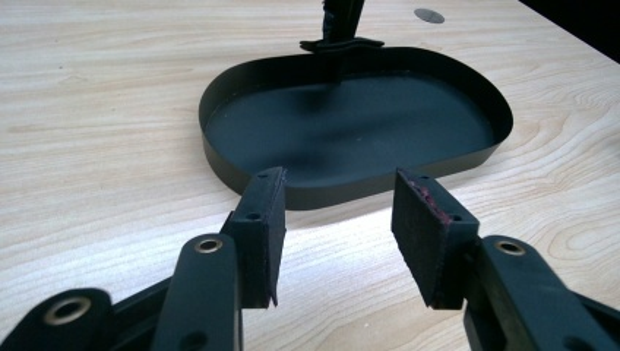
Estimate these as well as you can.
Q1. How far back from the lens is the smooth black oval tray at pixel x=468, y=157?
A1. 26.3 cm

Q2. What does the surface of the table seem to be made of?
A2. It seems to be made of light-coloured wood or a wood-look laminate.

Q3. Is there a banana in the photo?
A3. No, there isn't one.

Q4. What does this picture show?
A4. Two dark gripper fingers reach in from the bottom of the view toward a black, round-ended tray on a pale wood-grain surface, with another dark object at the tray's far edge.

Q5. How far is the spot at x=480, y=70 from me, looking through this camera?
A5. 40.8 cm

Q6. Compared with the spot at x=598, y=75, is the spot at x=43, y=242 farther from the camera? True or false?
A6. false

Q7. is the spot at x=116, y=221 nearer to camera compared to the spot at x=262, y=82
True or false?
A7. true

